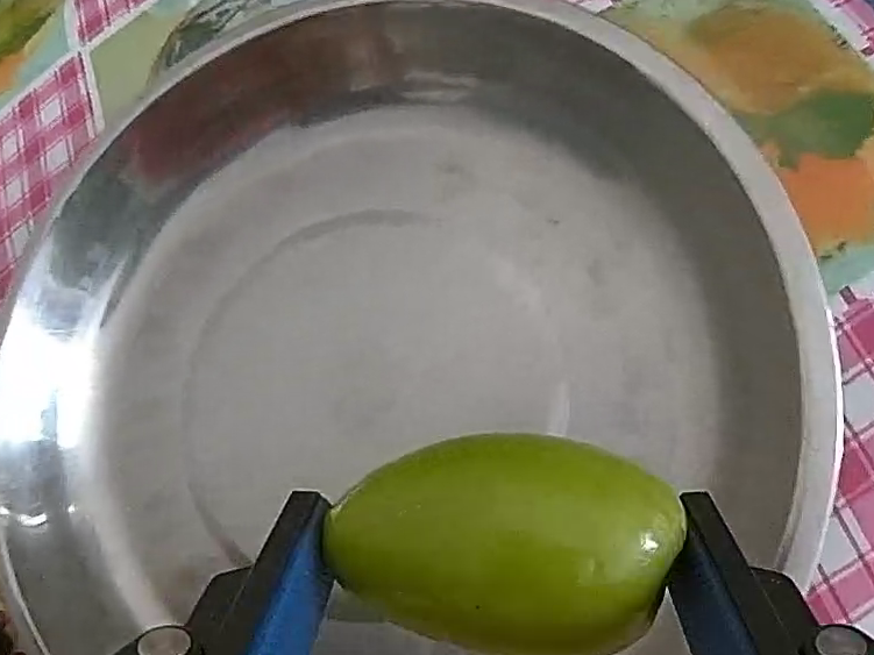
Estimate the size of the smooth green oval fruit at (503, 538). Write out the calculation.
Physical span ≈ 4.8 cm
Endpoints: (349, 492), (662, 587)
Span in pixels = √((662 − 349)² + (587 − 492)²) = 327 px
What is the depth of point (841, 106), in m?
0.182
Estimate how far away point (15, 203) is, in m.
0.238
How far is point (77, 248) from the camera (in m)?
0.195
